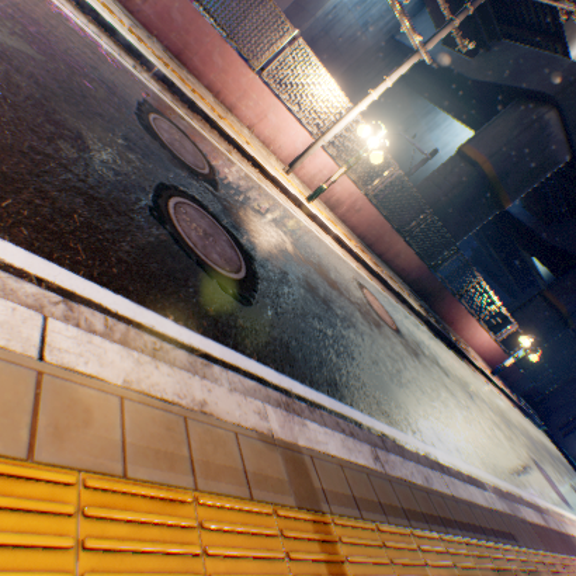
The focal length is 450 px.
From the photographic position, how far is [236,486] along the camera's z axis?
2.13 metres

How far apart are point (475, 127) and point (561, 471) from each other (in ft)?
45.9

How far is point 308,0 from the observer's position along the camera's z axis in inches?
794

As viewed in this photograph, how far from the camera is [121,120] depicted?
4571mm

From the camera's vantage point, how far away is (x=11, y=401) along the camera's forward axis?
4.91 ft

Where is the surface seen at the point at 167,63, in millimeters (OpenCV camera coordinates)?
(-2186, -4090, 7675)

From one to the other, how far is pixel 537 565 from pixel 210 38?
9.67m

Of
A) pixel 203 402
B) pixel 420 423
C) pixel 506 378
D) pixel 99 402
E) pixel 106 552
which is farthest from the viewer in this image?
pixel 506 378

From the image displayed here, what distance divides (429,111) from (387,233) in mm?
14442

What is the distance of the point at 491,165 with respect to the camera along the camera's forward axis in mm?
15874

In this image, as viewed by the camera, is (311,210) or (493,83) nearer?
(311,210)

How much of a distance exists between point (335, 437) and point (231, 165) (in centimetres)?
535

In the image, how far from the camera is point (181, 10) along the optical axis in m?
8.03

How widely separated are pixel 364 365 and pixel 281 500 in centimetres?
371

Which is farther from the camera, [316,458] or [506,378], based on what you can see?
[506,378]

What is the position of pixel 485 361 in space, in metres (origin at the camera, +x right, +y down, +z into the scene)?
(9.69, 3.44, 22.80)

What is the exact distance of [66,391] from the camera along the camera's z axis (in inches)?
66.5

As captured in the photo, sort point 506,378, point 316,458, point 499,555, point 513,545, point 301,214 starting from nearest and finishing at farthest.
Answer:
1. point 316,458
2. point 499,555
3. point 513,545
4. point 301,214
5. point 506,378

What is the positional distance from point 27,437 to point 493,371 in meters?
21.1

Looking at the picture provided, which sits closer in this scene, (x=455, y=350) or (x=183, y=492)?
(x=183, y=492)

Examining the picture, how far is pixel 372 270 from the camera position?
12.1 meters

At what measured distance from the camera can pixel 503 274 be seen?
222ft

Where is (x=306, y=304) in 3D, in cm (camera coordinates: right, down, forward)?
(23, 16, 564)
